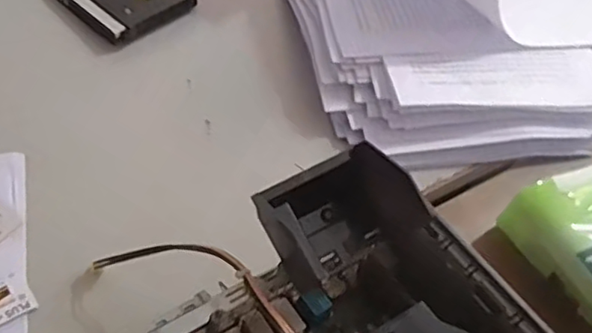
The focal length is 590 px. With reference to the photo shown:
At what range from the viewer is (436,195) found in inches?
22.10

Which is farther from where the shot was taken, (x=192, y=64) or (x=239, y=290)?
(x=192, y=64)

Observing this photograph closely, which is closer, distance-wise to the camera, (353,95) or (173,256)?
(173,256)

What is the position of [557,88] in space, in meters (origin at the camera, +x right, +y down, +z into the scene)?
(0.236, -0.069, 0.584)

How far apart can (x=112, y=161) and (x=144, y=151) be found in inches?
1.23

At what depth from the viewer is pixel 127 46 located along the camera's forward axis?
610mm

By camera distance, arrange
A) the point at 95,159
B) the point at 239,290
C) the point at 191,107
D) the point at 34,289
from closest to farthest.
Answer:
the point at 239,290
the point at 34,289
the point at 95,159
the point at 191,107

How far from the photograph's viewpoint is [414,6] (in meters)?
0.629

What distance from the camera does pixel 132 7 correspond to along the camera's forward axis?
2.062ft

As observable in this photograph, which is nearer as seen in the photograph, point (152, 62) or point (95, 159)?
point (95, 159)

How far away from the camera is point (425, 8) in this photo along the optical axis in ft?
2.067

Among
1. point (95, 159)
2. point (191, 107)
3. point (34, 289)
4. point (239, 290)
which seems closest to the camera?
point (239, 290)

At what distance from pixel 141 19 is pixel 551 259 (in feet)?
1.469

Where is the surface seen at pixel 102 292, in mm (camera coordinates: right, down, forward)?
(-152, 98, 444)

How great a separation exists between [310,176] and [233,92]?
24.3 cm

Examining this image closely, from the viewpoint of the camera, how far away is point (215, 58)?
623mm

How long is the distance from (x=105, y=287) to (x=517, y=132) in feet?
1.280

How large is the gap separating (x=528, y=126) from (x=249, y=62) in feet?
0.897

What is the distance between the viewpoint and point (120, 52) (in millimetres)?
606

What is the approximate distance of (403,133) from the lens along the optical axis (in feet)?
1.835

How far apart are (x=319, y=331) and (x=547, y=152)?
0.292 meters

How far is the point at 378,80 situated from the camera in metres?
0.565

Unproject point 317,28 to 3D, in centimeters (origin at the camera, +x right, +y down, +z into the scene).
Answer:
(1.9, -13.2, 59.6)
